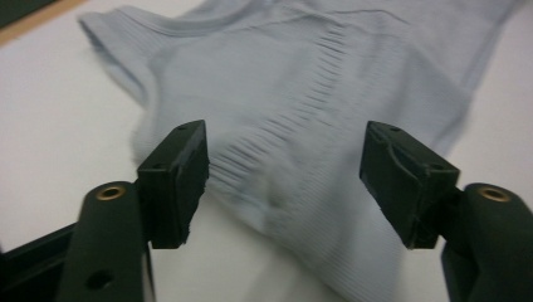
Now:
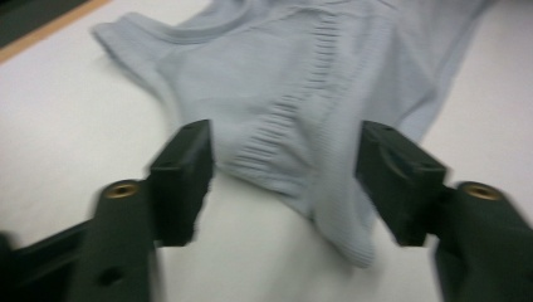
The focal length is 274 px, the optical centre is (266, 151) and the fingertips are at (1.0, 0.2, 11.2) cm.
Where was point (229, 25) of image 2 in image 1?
[228, 19]
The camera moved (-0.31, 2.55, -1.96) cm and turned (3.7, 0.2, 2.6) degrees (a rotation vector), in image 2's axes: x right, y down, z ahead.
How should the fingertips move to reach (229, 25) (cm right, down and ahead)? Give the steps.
Same point in image 1: (228, 19)
Lens distortion: small
Without the rotation = (228, 19) rotated by (-3.7, -0.2, -2.6) degrees = (223, 42)
Disparity in y = 42 - 25 = 17 px
Pixels from centre = 42 - 151 = -109 px
Depth = (focal length * move down - pixels from centre * move ahead) / disparity = (274 * 2.55 - (-109) * (-1.96)) / 17 = (698.7 - 213.64) / 17 = 485.06 / 17 = 28.5 cm
Right of the camera = (x - centre x) * depth / focal length = (229 - 266) * 28.5 / 274 = -3.8 cm
Down from the camera = (y - centre y) * depth / focal length = (25 - 151) * 28.5 / 274 = -13.1 cm
Offset = (right, down, depth) - fingertips = (-3.8, -13.1, 28.5) - (1.0, 0.2, 11.2) = (-4.8, -13.3, 17.3) cm
Is that point where the fingertips would close? no
